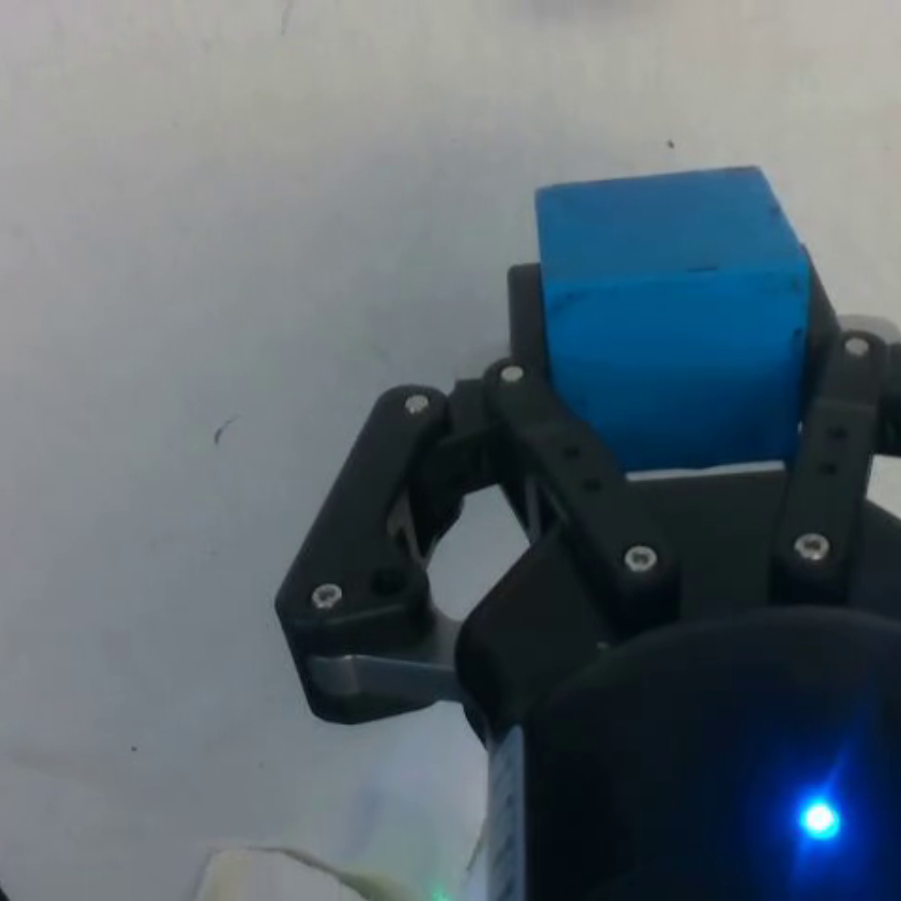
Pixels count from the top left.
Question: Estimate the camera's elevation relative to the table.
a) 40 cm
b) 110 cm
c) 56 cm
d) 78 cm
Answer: a

